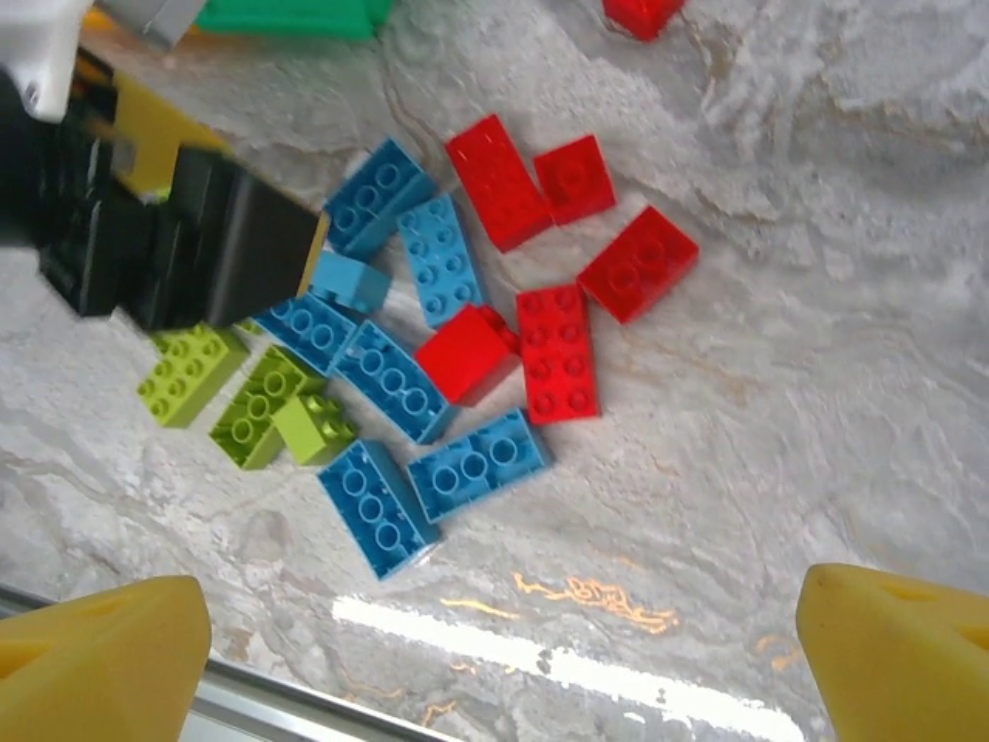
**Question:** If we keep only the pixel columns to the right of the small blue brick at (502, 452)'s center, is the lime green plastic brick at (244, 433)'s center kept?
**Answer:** No.

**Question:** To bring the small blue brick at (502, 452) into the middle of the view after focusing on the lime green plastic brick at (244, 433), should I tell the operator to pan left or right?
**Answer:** Right.

